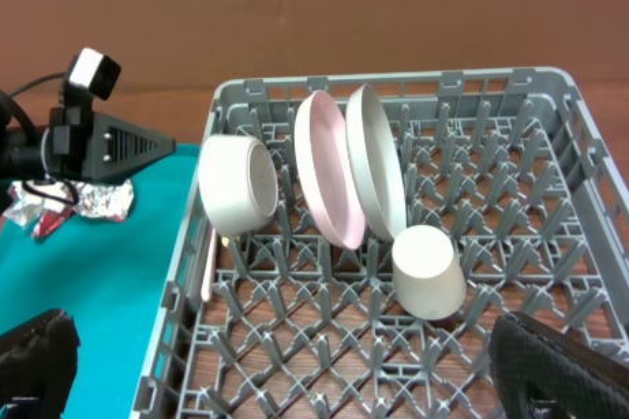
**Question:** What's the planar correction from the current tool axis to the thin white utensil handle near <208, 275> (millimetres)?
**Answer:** 90 mm to the left, 257 mm down

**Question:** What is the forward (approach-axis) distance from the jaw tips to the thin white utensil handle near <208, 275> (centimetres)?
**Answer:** 35.3 cm

